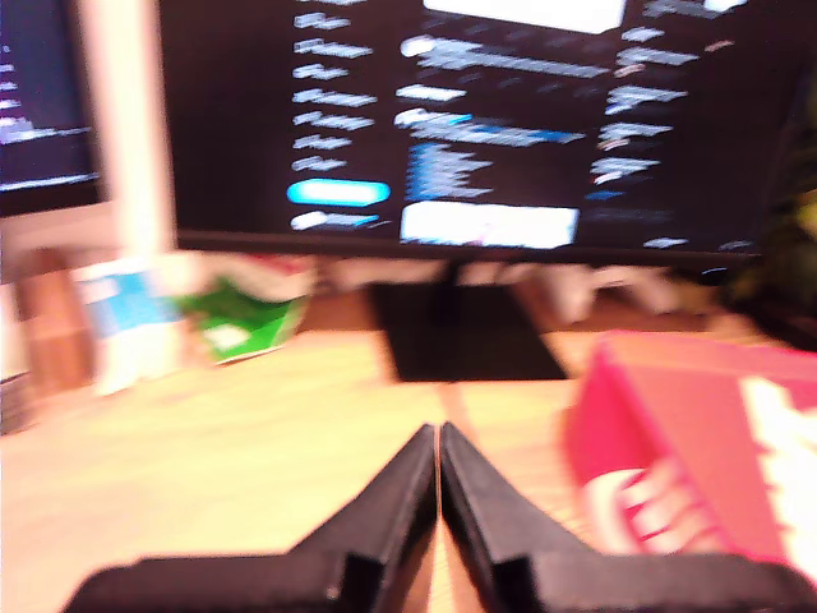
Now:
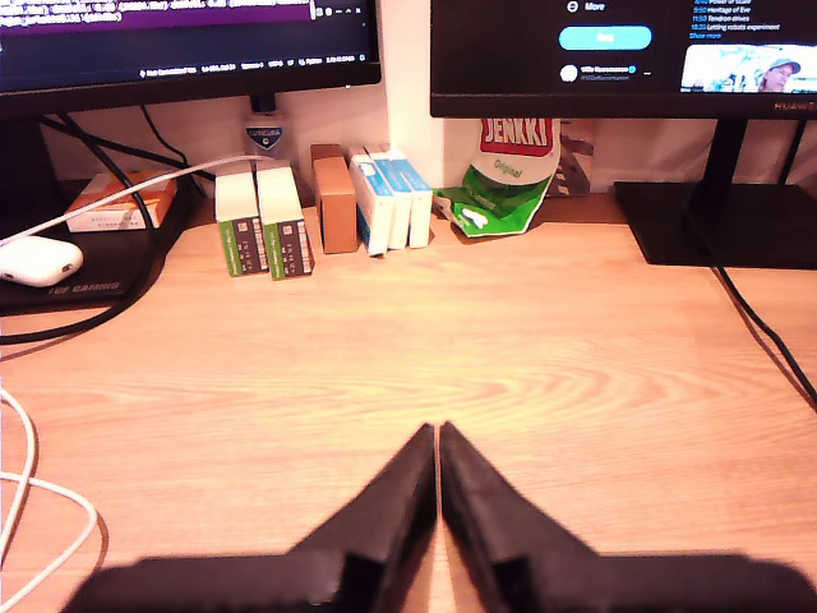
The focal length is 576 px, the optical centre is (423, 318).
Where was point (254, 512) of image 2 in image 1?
out of view
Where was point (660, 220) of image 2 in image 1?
[406, 330]
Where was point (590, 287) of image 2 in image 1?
[340, 418]
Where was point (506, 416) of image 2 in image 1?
hidden
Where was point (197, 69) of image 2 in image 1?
out of view
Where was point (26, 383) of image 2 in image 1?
out of view
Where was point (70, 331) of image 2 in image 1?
out of view
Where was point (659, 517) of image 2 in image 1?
out of view
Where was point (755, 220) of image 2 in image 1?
[482, 330]
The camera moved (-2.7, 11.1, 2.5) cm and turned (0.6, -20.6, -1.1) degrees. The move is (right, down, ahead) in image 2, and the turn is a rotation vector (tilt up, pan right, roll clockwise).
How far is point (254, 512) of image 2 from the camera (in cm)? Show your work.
In image 1: out of view, so can't triangulate
Depth by eye: about 27.0 cm
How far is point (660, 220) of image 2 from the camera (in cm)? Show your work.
In image 1: (406, 330)
Lens distortion: small
Corrected for the turn = (406, 330) rotated by (-0.6, 20.6, 1.1) degrees = (620, 339)
Disparity in y = 339 - 220 = 119 px
Pixels from centre = 339 - 318 = 21 px
Depth = (focal length * move down - pixels from centre * move ahead) / disparity = (576 * 11.1 - 21 * 2.5) / 119 = (6393.6 - 52.5) / 119 = 6341.1 / 119 = 53.3 cm
